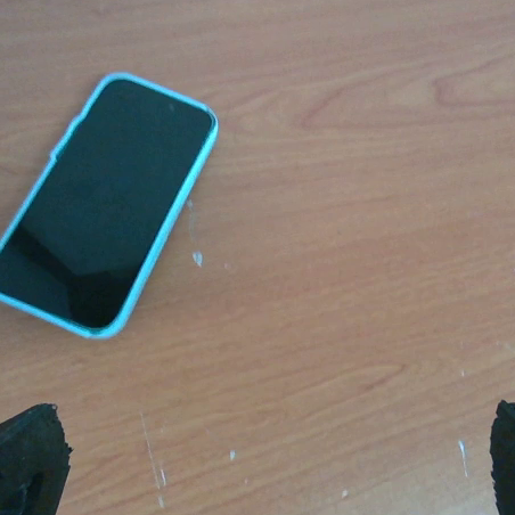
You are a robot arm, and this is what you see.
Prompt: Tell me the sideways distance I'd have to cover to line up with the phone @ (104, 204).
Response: 0.094 m left

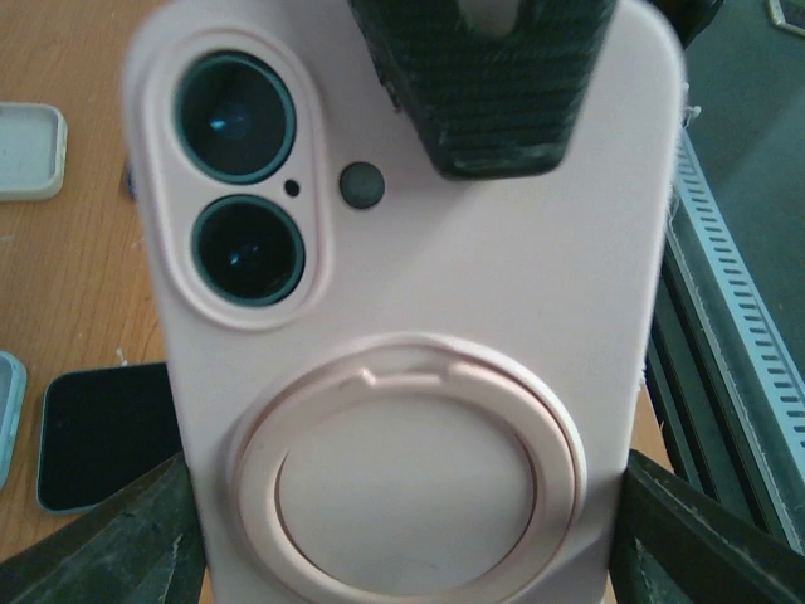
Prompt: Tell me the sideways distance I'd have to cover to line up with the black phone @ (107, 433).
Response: 0.151 m left

